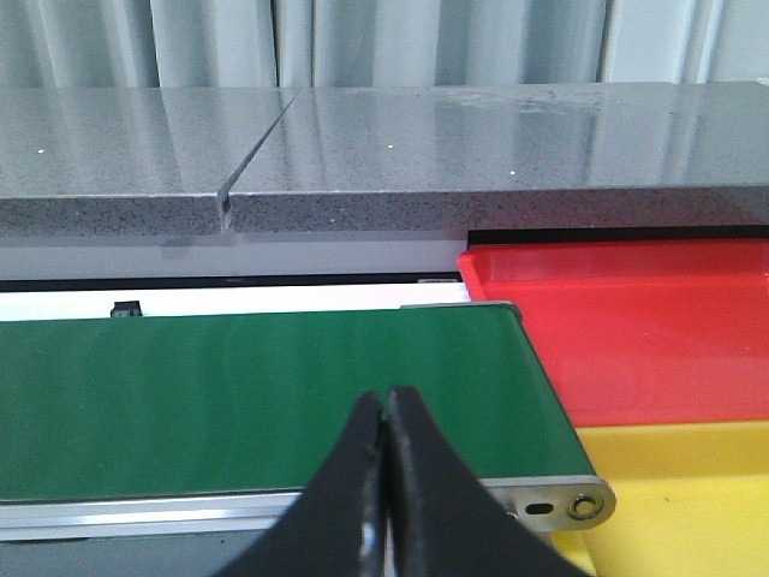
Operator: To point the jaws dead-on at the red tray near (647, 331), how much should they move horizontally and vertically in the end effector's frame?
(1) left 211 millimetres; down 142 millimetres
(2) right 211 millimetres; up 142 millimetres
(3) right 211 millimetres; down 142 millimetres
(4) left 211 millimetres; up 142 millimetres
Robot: (3)
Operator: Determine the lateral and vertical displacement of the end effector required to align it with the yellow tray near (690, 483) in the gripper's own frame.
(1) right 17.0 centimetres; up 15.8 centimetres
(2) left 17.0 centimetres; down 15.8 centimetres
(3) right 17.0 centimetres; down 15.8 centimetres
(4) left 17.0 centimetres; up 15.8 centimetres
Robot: (3)
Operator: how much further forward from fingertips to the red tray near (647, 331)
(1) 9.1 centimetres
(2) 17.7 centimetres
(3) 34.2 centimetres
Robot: (3)
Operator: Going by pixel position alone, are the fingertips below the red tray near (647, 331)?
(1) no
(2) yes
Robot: (2)
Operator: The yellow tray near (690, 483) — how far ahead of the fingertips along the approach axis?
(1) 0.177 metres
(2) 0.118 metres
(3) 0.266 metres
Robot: (1)
